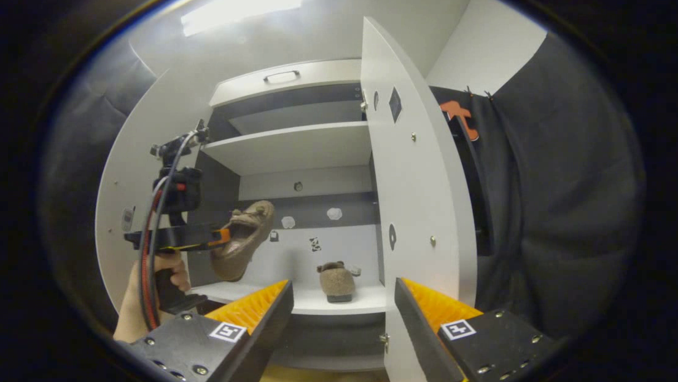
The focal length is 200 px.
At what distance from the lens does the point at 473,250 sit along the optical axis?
3.77 inches

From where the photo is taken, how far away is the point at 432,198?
0.447 feet

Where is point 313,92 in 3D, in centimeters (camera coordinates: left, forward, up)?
(8.0, 53.7, 34.5)

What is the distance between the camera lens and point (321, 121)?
2.268 feet

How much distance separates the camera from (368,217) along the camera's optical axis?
64.2 cm

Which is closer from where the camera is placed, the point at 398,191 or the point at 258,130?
the point at 398,191

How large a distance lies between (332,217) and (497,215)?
2.484ft

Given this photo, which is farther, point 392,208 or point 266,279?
point 266,279

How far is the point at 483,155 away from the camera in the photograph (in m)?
0.773

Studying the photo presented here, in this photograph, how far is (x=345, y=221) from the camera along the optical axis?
644mm

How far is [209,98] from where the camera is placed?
482mm

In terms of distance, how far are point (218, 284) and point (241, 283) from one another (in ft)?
0.287

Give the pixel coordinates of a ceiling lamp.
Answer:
(244, 2)

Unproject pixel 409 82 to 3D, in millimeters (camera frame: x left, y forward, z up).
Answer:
(-62, 144, 112)

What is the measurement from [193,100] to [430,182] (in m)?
0.641

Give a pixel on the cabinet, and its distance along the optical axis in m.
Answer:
(293, 147), 0.562 m

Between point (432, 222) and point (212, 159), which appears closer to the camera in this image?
point (432, 222)

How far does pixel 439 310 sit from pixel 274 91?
654 millimetres

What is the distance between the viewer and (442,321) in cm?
6.9
